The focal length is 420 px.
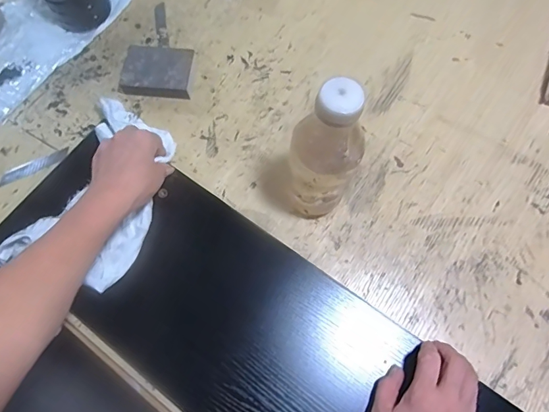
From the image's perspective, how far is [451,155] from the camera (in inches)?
22.35

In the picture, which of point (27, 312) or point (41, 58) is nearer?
point (27, 312)

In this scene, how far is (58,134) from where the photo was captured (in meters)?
0.590

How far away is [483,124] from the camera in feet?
1.918

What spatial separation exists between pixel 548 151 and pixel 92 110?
639 mm

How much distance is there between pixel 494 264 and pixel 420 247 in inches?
3.45

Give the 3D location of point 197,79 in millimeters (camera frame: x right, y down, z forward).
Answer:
(-115, -189, 617)

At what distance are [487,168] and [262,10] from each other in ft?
1.346

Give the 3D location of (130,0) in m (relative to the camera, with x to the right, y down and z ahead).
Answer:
(-0.239, -0.340, 0.676)

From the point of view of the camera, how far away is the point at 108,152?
1.515ft

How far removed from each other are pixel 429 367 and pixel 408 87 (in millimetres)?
379

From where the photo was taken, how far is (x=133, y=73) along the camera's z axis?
0.593 m

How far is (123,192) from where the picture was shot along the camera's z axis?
43.1 centimetres

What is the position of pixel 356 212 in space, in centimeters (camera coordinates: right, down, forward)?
(10.4, 0.8, 53.6)

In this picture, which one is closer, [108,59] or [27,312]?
[27,312]

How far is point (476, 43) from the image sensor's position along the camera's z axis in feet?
2.068

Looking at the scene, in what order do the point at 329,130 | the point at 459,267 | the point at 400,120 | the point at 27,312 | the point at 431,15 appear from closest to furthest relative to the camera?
1. the point at 27,312
2. the point at 329,130
3. the point at 459,267
4. the point at 400,120
5. the point at 431,15

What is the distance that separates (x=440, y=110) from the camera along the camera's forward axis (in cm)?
59.0

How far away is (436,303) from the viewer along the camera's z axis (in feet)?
1.627

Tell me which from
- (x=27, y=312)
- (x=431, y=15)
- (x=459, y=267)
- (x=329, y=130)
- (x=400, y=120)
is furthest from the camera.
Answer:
(x=431, y=15)

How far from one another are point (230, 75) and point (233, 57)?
31 mm

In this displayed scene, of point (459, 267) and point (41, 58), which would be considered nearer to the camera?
point (459, 267)
